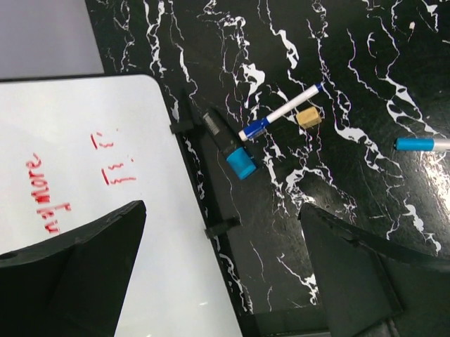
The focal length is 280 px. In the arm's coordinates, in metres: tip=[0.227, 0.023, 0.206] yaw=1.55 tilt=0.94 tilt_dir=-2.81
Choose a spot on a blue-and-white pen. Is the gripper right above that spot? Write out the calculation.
Blue-and-white pen: at (254, 130)
Spot straight below the gripper: (295, 187)
Error right in the image ≈ -0.049 m
Error up in the image ≈ 0.070 m
Image right, in the arm's axes = (cos(yaw), sin(yaw)) = (cos(1.55), sin(1.55)) = (0.021, 1.000)
Image up, in the arm's axes = (-sin(yaw), cos(yaw)) = (-1.000, 0.021)
Move = error right × image right + error up × image up = -0.049 × (0.021, 1.000) + 0.070 × (-1.000, 0.021) = (-0.071, -0.048) m
New position = tip + move = (0.227, 0.023) + (-0.071, -0.048) = (0.156, -0.025) m
Length of the move = √((-0.071)² + (-0.048)²) = 0.086 m
Lined up (within 0.02 m)? 0.086 ≥ 0.02, so no
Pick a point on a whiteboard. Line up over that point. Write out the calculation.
Whiteboard: at (89, 145)
Spot straight below the gripper: (295, 187)
Error right in the image ≈ -0.212 m
Error up in the image ≈ 0.046 m
Image right, in the arm's axes = (cos(yaw), sin(yaw)) = (cos(1.55), sin(1.55)) = (0.021, 1.000)
Image up, in the arm's axes = (-sin(yaw), cos(yaw)) = (-1.000, 0.021)
Move = error right × image right + error up × image up = -0.212 × (0.021, 1.000) + 0.046 × (-1.000, 0.021) = (-0.050, -0.211) m
New position = tip + move = (0.227, 0.023) + (-0.050, -0.211) = (0.177, -0.188) m
Length of the move = √((-0.050)² + (-0.211)²) = 0.217 m
Already lined up (within 0.02 m)? 0.217 ≥ 0.02, so no
